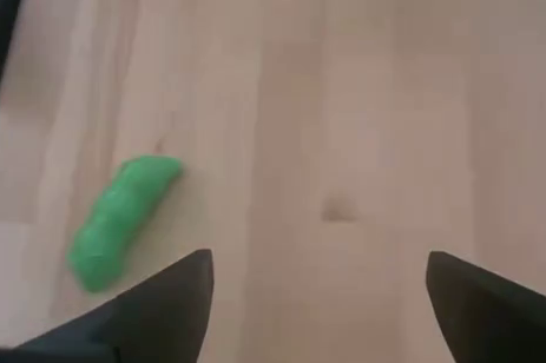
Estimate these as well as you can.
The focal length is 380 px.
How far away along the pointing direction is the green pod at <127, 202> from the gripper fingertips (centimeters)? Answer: 11.0 cm.
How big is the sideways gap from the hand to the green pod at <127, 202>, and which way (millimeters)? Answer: Left by 104 mm.
